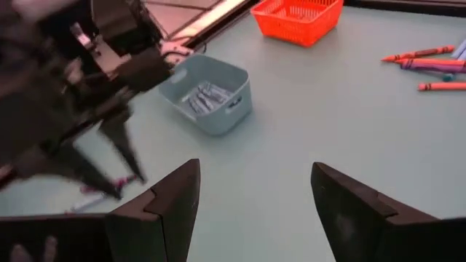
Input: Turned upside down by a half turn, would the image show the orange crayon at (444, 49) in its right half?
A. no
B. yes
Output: A. no
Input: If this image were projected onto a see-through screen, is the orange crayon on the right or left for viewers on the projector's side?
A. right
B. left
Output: A. right
